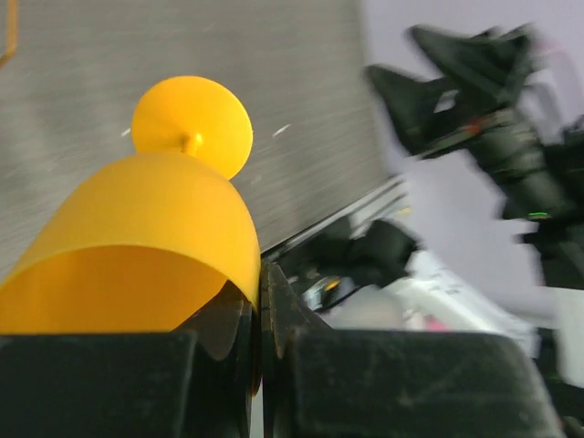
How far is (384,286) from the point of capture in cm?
53.6

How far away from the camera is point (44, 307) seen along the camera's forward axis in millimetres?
122

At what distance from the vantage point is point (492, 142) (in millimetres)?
314

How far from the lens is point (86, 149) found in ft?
1.162

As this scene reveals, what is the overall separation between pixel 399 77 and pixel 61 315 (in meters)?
0.298

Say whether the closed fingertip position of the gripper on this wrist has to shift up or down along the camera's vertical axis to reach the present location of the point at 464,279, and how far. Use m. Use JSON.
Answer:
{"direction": "down", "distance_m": 0.104}

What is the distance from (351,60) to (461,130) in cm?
44.2

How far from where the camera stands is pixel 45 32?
0.325m

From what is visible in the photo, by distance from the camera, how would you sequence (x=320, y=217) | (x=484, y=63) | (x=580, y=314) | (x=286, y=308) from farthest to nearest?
(x=320, y=217) > (x=580, y=314) > (x=484, y=63) > (x=286, y=308)

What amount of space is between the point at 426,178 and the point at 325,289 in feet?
1.085

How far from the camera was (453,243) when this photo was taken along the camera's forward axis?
2.660 ft

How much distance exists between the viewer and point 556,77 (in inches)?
24.39

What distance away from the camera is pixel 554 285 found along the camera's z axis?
0.387 m

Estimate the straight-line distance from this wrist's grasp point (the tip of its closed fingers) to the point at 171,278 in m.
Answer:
0.034

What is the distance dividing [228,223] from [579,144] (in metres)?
0.316

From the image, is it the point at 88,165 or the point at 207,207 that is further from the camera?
the point at 88,165

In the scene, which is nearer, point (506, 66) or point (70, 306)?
point (70, 306)

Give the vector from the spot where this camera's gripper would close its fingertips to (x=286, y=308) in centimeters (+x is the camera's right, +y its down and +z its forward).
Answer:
(1.3, 0.3, -5.3)

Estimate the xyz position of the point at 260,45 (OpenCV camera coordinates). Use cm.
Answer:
(-4.3, -23.4, 52.7)

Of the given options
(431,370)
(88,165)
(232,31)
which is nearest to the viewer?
(431,370)

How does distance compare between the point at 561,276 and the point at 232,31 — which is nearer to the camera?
the point at 561,276

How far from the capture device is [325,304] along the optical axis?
2.109ft

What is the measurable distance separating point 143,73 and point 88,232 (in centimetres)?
35.6

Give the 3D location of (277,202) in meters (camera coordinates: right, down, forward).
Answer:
(-0.021, -0.024, 0.561)

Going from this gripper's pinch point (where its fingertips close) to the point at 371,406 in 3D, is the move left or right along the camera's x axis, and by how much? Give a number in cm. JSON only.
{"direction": "right", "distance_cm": 2.1}

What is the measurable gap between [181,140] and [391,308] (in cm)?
70.9

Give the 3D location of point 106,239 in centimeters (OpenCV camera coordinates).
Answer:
(-4.5, 0.5, 9.1)
